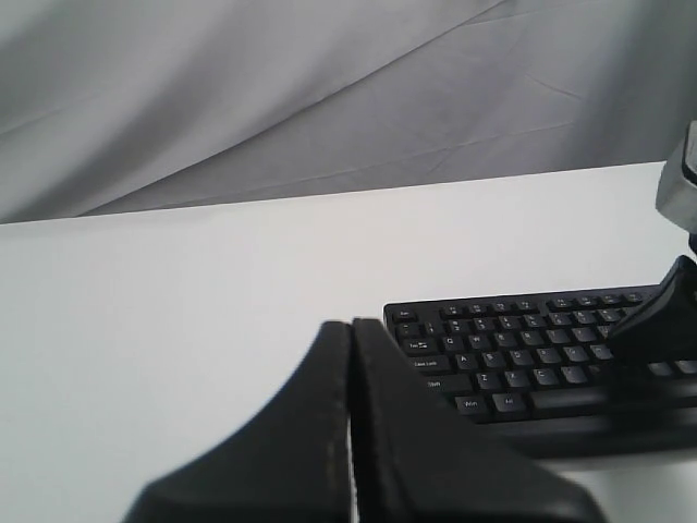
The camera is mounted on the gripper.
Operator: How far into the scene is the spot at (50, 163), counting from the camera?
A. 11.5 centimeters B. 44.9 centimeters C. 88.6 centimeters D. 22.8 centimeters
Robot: C
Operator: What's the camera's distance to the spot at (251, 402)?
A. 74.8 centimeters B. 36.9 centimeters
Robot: B
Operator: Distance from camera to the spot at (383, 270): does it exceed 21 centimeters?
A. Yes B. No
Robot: A
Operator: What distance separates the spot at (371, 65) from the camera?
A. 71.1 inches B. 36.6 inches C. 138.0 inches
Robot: B
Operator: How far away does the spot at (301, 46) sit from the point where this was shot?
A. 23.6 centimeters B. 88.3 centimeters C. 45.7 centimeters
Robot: B
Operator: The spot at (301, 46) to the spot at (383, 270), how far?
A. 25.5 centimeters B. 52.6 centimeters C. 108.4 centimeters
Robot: B
